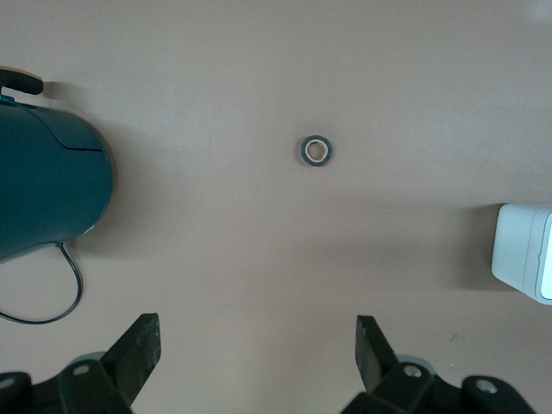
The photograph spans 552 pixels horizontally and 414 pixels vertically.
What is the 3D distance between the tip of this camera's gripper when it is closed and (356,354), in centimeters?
5.4

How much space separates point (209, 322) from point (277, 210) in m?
0.249

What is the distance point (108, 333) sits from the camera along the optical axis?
0.634 meters

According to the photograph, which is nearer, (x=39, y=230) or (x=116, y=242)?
(x=39, y=230)

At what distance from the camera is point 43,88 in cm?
57.3

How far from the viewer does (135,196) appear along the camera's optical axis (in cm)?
59.9

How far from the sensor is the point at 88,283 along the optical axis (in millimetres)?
621

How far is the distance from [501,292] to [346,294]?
0.295 meters

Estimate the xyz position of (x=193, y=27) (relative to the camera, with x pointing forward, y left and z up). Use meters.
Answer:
(0.561, 0.144, 0.310)

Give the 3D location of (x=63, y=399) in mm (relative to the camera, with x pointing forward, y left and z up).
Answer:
(93, 60, -53)

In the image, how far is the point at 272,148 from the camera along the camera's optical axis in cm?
58.9

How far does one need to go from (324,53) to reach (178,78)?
25.5cm

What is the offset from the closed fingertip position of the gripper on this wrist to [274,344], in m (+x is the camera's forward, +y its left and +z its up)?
(0.474, -0.003, -0.194)

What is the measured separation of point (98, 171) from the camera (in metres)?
0.548

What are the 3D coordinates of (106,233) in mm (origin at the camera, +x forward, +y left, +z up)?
(608, 315, -41)

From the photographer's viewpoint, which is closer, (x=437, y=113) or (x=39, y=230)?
(x=39, y=230)

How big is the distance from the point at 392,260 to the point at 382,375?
0.533 meters

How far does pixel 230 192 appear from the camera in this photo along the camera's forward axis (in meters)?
0.599

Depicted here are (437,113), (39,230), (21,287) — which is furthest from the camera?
(21,287)

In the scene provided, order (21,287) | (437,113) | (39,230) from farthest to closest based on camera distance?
1. (21,287)
2. (437,113)
3. (39,230)

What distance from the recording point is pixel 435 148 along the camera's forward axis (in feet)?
1.933

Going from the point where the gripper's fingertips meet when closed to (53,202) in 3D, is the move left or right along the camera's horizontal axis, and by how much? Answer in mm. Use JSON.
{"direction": "left", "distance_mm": 289}

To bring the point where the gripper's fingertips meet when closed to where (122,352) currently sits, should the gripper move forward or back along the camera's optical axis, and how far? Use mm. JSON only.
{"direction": "back", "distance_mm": 47}

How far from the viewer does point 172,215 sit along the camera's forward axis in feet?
1.981

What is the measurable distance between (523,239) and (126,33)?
74.1 cm

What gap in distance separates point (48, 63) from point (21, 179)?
0.299m
